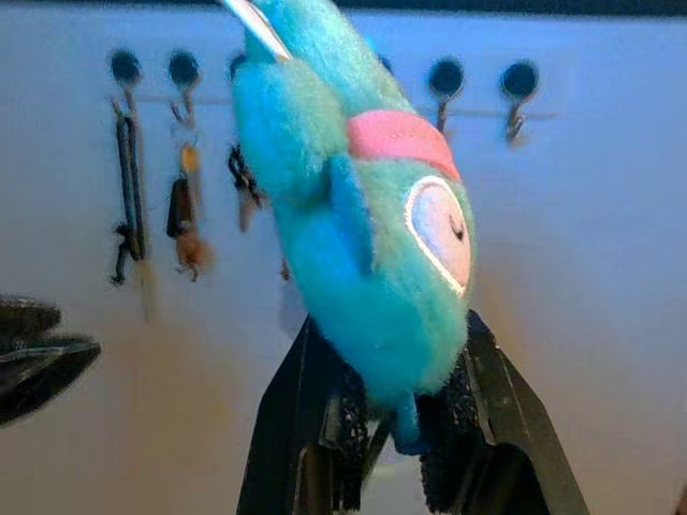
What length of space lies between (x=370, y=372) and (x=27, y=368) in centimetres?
13.4

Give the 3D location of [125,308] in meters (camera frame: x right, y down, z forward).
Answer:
(-0.170, 0.043, 0.336)

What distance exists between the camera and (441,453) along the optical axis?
0.070m

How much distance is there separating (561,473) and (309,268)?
48mm

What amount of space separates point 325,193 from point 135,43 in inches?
10.99

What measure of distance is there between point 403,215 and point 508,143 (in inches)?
9.58

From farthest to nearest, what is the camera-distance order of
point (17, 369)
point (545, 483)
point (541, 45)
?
point (541, 45) → point (17, 369) → point (545, 483)

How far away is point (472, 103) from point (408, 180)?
22.9cm

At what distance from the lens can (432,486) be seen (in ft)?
0.241

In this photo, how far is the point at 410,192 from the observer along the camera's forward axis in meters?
0.072

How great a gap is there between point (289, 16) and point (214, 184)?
239 mm

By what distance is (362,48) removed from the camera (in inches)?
3.54

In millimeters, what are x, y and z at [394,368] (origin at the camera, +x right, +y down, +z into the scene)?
(8, 18, 69)

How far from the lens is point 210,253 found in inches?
12.56

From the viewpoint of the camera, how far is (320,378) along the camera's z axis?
0.232 feet

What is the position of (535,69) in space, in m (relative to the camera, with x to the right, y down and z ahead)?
(0.118, -0.113, 0.266)

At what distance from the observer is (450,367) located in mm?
71

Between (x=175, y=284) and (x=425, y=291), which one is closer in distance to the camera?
(x=425, y=291)

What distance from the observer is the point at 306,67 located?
0.245ft

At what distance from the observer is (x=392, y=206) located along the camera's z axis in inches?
2.67

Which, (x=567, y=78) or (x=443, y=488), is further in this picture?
(x=567, y=78)

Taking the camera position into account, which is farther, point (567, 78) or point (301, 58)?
point (567, 78)

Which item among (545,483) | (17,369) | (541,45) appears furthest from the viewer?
(541,45)
